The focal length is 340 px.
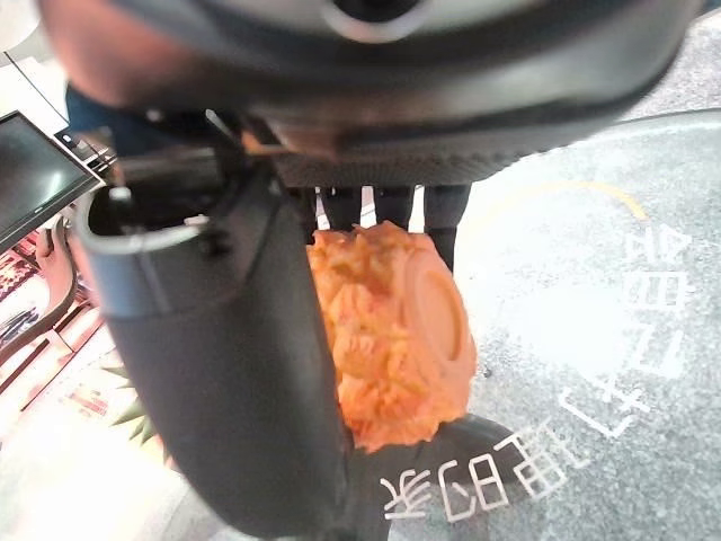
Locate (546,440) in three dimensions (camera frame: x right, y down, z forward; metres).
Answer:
(0.066, 0.055, 0.121)

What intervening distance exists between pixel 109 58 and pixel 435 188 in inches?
3.39

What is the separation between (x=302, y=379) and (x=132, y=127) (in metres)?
0.047

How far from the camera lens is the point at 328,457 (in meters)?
0.071

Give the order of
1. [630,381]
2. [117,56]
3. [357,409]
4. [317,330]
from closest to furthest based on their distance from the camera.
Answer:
[117,56] < [317,330] < [357,409] < [630,381]

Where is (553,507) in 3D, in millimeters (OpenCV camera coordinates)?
(59, 68, 104)

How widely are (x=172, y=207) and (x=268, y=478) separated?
0.169ft

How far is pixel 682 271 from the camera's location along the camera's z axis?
13.4 centimetres

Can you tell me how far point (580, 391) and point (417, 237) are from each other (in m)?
0.085

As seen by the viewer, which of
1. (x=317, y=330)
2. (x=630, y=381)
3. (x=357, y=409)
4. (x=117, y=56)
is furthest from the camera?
(x=630, y=381)

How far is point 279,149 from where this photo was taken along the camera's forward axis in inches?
2.16

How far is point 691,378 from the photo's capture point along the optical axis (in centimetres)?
10.8

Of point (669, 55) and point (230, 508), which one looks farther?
point (230, 508)

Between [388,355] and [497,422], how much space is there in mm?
69

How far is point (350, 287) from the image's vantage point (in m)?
0.104

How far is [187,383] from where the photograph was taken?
0.054 metres

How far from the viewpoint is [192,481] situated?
63 mm

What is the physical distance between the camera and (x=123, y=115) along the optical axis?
4.8 cm

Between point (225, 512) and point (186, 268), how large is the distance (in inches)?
2.01

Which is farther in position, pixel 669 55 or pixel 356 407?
pixel 356 407

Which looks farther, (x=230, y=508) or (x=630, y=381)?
(x=630, y=381)

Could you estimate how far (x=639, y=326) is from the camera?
5.09 inches

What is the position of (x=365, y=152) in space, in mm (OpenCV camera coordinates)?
(1, -21, 55)
